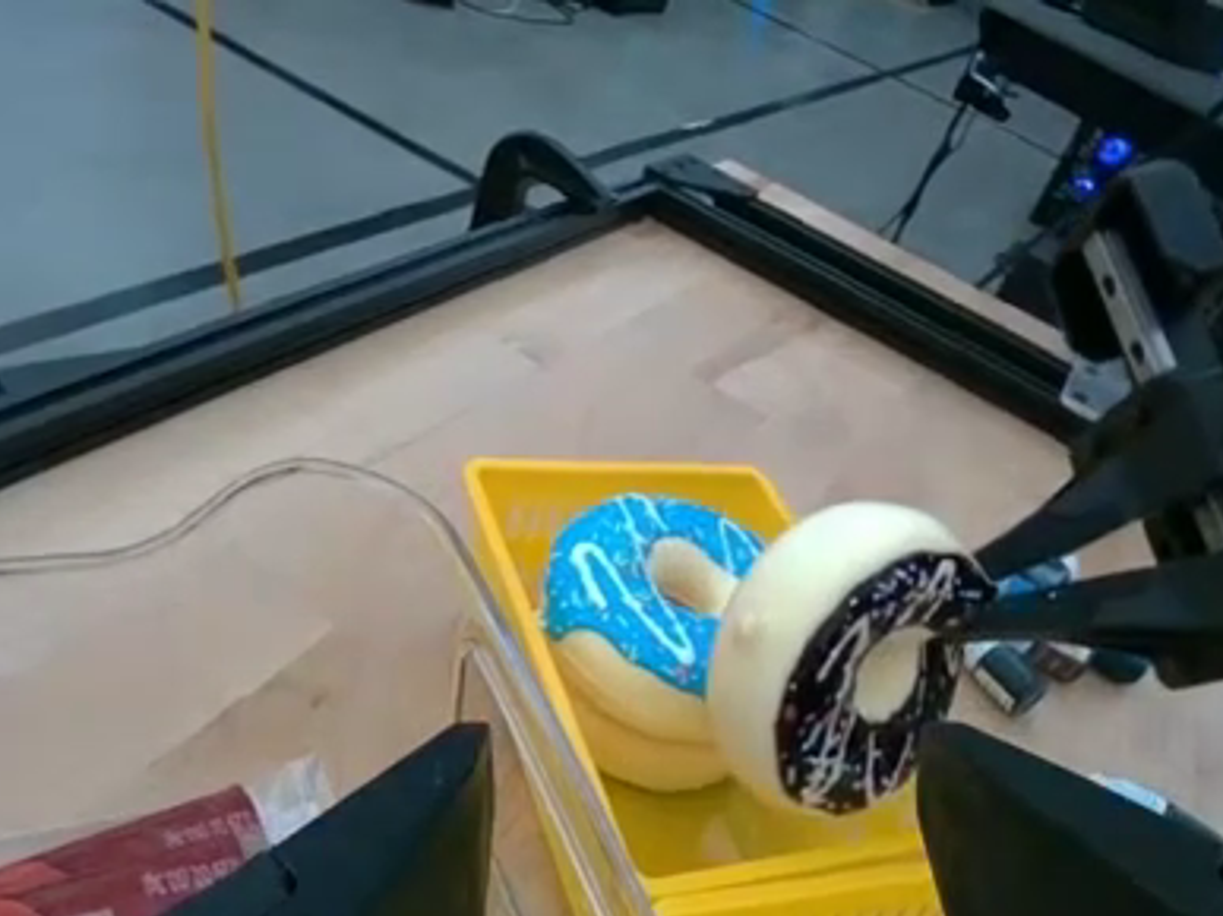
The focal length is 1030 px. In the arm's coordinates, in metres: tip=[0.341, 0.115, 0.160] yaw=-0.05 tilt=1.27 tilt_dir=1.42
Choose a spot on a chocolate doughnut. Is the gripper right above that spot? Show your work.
Chocolate doughnut: pixel (857, 658)
Spot straight below the gripper: below the image
Offset right in the image ≈ 0.063 m
Offset up in the image ≈ 0.092 m
Image right, in the arm's axes = (cos(yaw), sin(yaw)) = (cos(-0.05), sin(-0.05)) = (0.999, -0.050)
Image up, in the arm's axes = (-sin(yaw), cos(yaw)) = (0.050, 0.999)
Move = offset right × image right + offset up × image up = 0.063 × (0.999, -0.050) + 0.092 × (0.050, 0.999) = (0.068, 0.089) m
Goal = tip + move = (0.341, 0.115) + (0.068, 0.089) = (0.409, 0.204) m
Length of the move = √(0.068² + 0.089²) = 0.112 m
Lined up (within 0.02 m)? 0.112 ≥ 0.02, so no
